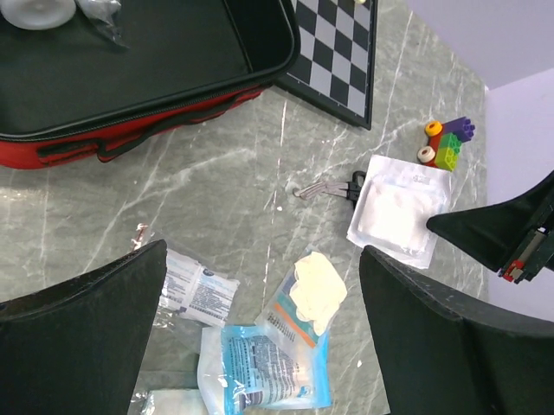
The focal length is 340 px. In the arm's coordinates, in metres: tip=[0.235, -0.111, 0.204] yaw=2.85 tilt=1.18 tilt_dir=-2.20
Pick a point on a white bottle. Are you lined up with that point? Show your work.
White bottle: pixel (31, 15)
Where the gripper would land if it went straight down: (132, 257)
Error right in the image ≈ -0.095 m
Error up in the image ≈ 0.166 m
Image right, in the arm's axes = (cos(yaw), sin(yaw)) = (cos(2.85), sin(2.85)) = (-0.958, 0.287)
Image up, in the arm's axes = (-sin(yaw), cos(yaw)) = (-0.287, -0.958)
Move = error right · image right + error up · image up = -0.095 · (-0.958, 0.287) + 0.166 · (-0.287, -0.958) = (0.043, -0.186) m
New position = tip + move = (0.235, -0.111) + (0.043, -0.186) = (0.278, -0.297) m
Length of the move = √(0.043² + (-0.186)²) = 0.191 m
Lined up (within 0.02 m)? 0.191 ≥ 0.02, so no
